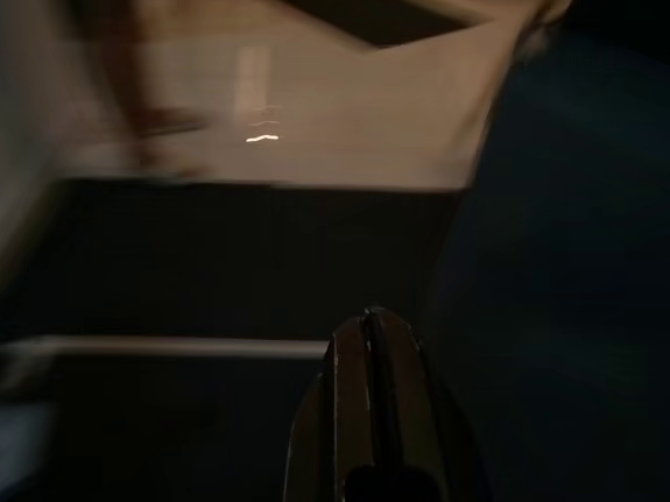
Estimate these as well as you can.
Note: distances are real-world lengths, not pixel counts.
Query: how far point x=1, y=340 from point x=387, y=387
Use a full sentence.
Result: The distance of point x=1, y=340 from point x=387, y=387 is about 106.0 centimeters.
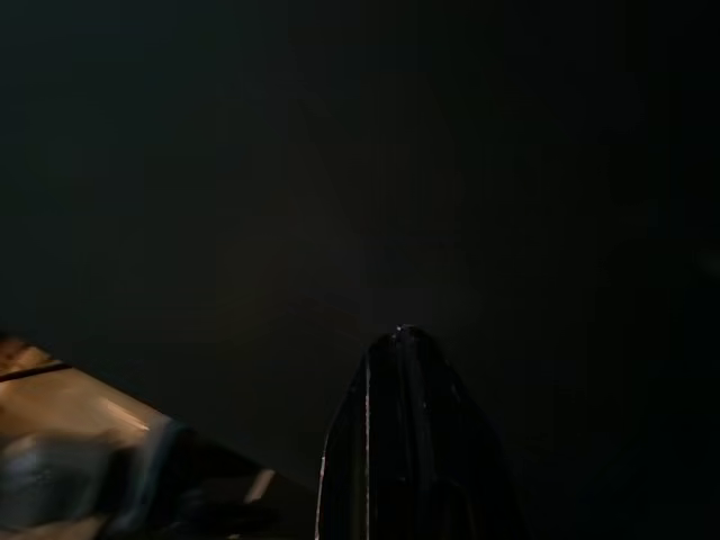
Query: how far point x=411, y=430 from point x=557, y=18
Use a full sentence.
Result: The distance of point x=411, y=430 from point x=557, y=18 is about 10.1 centimeters.
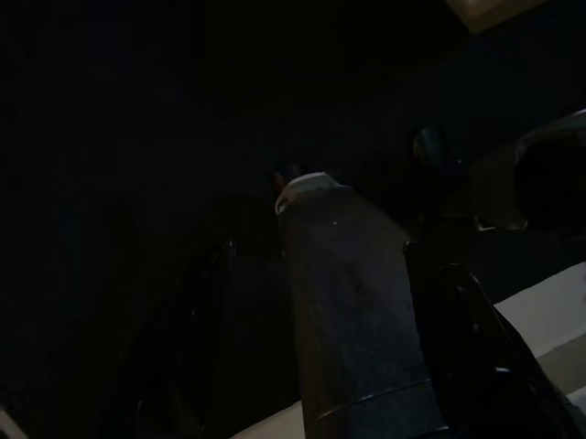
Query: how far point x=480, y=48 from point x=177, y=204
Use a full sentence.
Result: The distance of point x=480, y=48 from point x=177, y=204 is about 55.0 centimeters.
